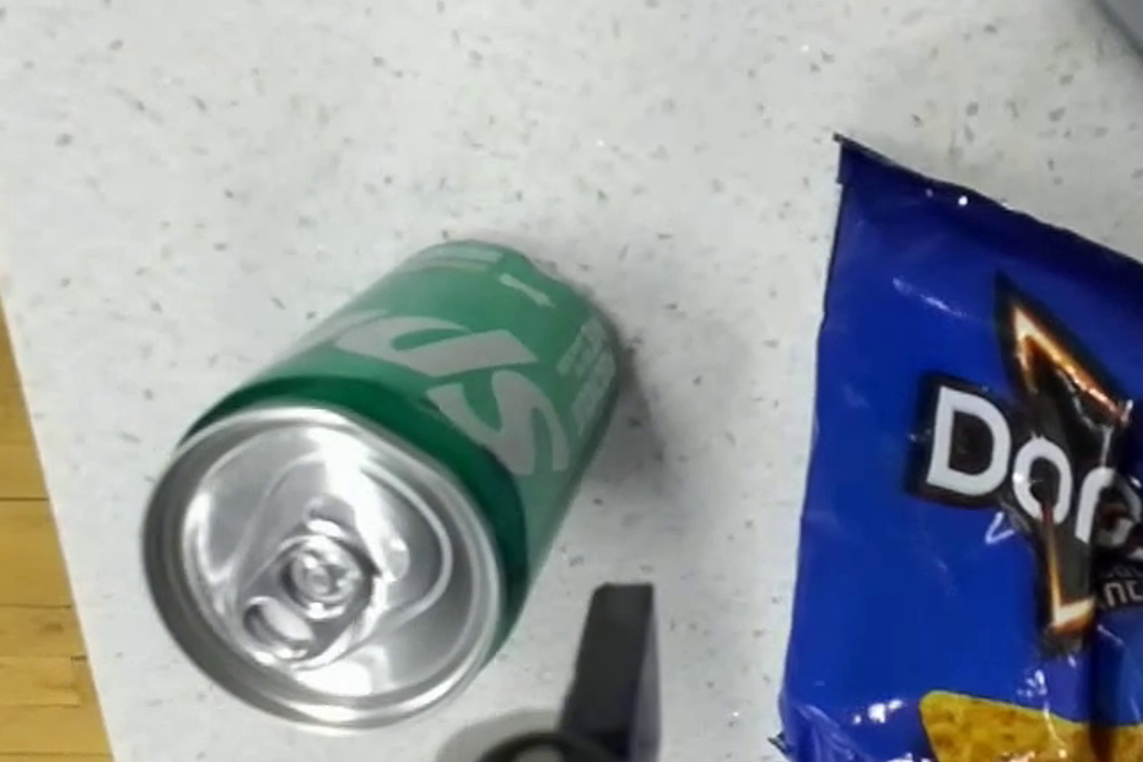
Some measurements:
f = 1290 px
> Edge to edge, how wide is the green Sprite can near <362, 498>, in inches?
Around 2.0 in, I'd say.
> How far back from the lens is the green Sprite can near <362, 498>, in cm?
Roughly 18.6 cm from the viewpoint.
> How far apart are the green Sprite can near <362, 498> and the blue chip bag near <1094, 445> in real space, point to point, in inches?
It's about 4.9 in.
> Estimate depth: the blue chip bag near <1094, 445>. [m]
The depth is 0.227 m.
